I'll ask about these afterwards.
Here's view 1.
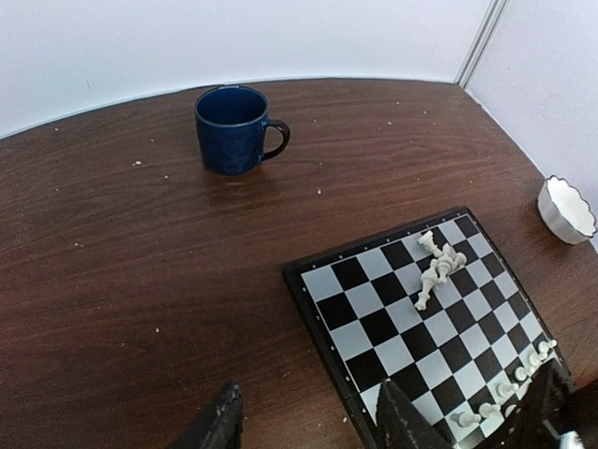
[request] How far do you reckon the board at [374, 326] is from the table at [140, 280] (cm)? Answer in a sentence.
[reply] Measured point to point, the board at [374, 326] and the table at [140, 280] are 24.3 cm apart.
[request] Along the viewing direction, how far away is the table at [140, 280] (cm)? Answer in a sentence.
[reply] The estimated depth of the table at [140, 280] from the camera is 29.6 cm.
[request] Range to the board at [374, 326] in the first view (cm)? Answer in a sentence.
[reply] The board at [374, 326] in the first view sits 29.2 cm from the camera.
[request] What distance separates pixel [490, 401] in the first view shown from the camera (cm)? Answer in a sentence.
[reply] Pixel [490, 401] in the first view shown is at a depth of 25.7 cm.
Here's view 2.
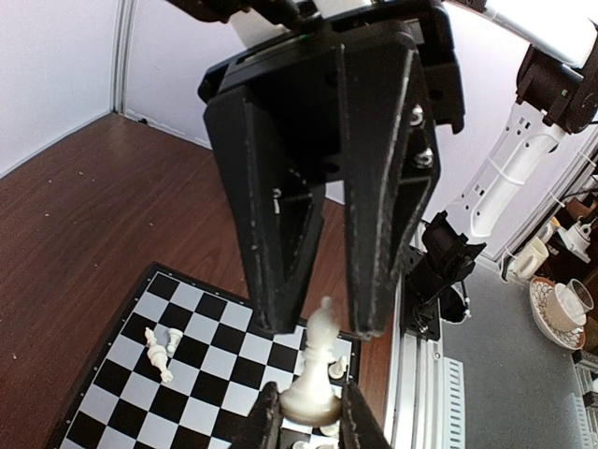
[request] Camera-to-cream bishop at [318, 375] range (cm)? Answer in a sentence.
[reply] The cream bishop at [318, 375] appears at a camera distance of 8.5 cm.
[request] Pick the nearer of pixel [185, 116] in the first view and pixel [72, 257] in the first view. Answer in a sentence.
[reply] Of pixel [185, 116] in the first view and pixel [72, 257] in the first view, the camera is closer to pixel [72, 257] in the first view.
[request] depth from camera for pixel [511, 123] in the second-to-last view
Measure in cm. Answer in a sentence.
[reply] The range from the camera to pixel [511, 123] in the second-to-last view is 64.0 cm.
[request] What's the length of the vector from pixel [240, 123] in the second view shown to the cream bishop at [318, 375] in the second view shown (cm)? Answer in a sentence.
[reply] The Euclidean distance from pixel [240, 123] in the second view shown to the cream bishop at [318, 375] in the second view shown measures 8.0 cm.
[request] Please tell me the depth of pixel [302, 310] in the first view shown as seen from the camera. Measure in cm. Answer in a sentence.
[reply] The distance between the lens and pixel [302, 310] in the first view shown is 29.2 cm.
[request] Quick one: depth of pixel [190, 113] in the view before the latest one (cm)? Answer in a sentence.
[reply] The distance from the camera to pixel [190, 113] in the view before the latest one is 45.8 cm.
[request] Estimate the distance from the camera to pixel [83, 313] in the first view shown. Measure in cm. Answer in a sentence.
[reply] From where the picture was taken, pixel [83, 313] in the first view shown is about 26.2 cm away.
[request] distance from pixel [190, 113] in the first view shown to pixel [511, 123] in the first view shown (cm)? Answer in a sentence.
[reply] The Euclidean distance from pixel [190, 113] in the first view shown to pixel [511, 123] in the first view shown measures 72.4 cm.
